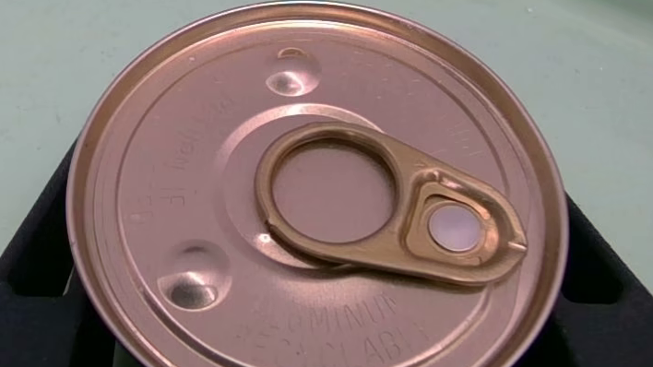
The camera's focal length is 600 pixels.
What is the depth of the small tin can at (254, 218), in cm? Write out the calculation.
Real size ≈ 6.8 cm
Edge pixels: (66, 218), (566, 218)
Size in pixels = 566 - 66 = 500 px
Distance = focal length * real size / size in pixels = 600 * 6.8 / 500 = 8.2 cm
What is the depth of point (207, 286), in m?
0.077
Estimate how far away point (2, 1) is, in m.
0.161
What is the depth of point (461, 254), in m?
0.077
